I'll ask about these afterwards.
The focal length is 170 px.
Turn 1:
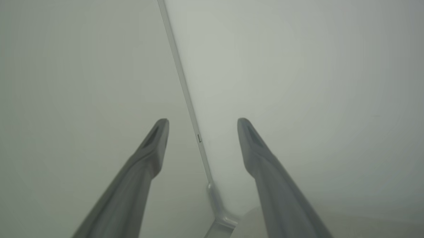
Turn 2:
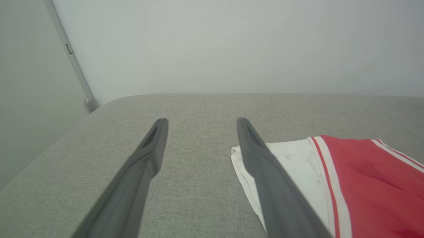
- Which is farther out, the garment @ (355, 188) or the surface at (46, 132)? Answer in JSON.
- {"result": "surface at (46, 132)"}
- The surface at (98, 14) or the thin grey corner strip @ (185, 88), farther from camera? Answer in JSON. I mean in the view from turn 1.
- {"result": "thin grey corner strip @ (185, 88)"}
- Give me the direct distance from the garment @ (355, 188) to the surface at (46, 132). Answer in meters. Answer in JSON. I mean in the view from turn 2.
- {"result_m": 0.844}
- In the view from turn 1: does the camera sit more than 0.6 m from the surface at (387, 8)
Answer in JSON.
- {"result": false}
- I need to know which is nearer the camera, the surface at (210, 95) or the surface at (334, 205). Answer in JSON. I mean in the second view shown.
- {"result": "surface at (334, 205)"}
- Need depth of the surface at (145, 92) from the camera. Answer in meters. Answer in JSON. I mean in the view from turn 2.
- {"result_m": 0.723}
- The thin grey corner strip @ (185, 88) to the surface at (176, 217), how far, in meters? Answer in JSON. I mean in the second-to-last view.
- {"result_m": 0.489}
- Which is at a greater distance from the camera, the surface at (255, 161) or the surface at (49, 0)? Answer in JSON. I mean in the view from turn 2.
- {"result": "surface at (49, 0)"}
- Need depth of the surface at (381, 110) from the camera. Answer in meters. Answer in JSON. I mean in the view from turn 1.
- {"result_m": 0.418}
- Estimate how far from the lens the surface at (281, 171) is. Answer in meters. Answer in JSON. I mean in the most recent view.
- {"result_m": 0.069}
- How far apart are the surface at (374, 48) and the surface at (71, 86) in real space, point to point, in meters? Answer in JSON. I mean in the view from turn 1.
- {"result_m": 0.695}
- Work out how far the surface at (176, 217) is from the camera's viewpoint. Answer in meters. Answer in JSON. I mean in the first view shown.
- {"result_m": 0.651}
